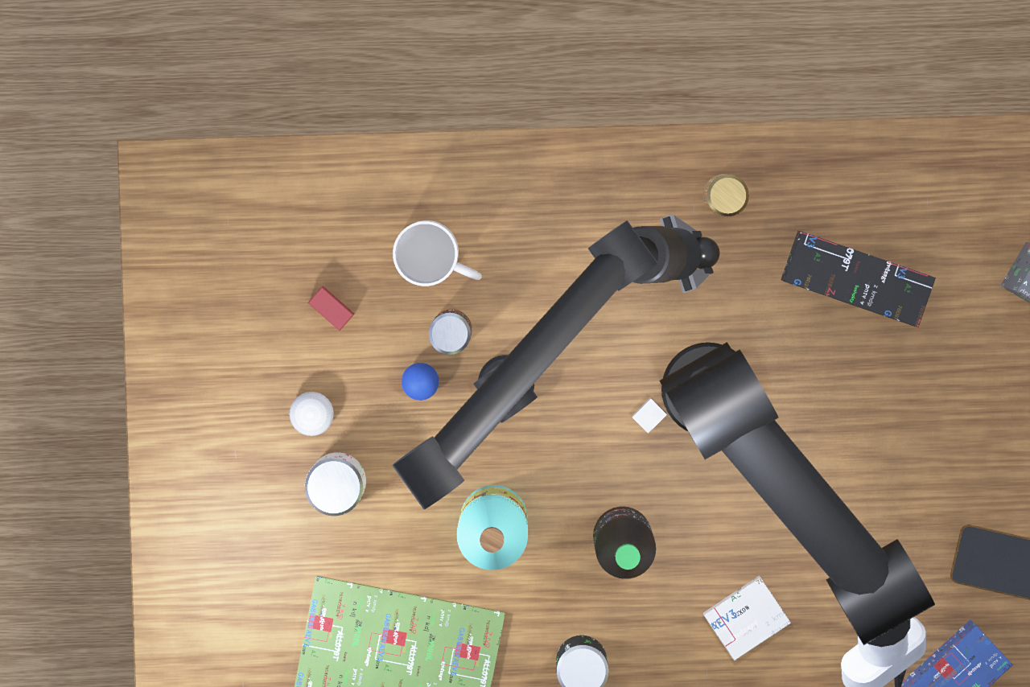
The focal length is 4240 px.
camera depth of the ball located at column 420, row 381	5.4 m
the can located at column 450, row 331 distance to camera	5.3 m
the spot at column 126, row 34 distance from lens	6.2 m
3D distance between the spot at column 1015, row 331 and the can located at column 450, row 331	0.7 m
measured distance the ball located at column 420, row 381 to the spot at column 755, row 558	0.5 m
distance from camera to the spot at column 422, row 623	5.5 m
